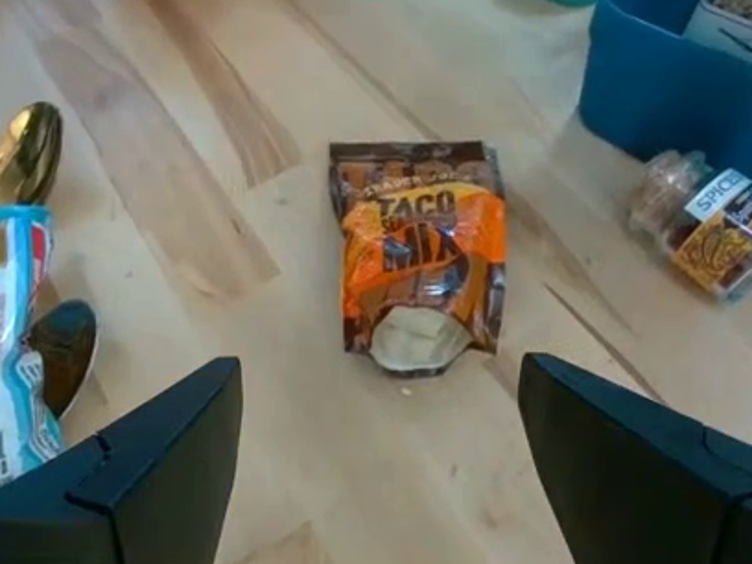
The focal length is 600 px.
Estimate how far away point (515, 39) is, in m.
0.327
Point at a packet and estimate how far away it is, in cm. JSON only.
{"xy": [417, 190], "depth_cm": 27.2}
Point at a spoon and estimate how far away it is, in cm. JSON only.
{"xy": [19, 172], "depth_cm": 26.9}
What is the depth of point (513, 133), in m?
0.294
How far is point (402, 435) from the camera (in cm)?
22.3
